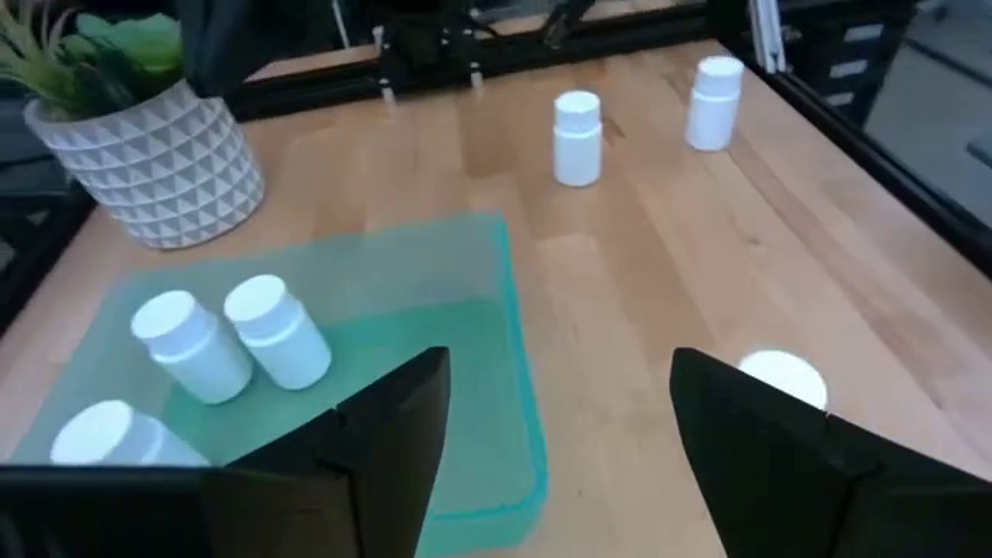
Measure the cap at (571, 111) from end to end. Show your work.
Real size: about 3.4 cm
Edges: (555, 111), (599, 111)
Apparent size = 599 - 555 = 44 px
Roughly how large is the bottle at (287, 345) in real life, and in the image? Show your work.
Real size: about 7.7 cm
Edges: (245, 282), (313, 384)
Apparent size = sqrt((313 - 245)^2 + (384 - 282)^2) = 123 px
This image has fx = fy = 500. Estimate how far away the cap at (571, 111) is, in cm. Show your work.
Distance = focal length * real size / apparent size = 500 * 3.4 / 44 = 38.6 cm
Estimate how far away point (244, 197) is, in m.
0.452
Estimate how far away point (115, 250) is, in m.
0.455
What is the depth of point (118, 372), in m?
0.294
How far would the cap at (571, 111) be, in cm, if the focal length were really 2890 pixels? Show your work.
Distance = focal length * real size / apparent size = 2890 * 3.4 / 44 = 223.3 cm
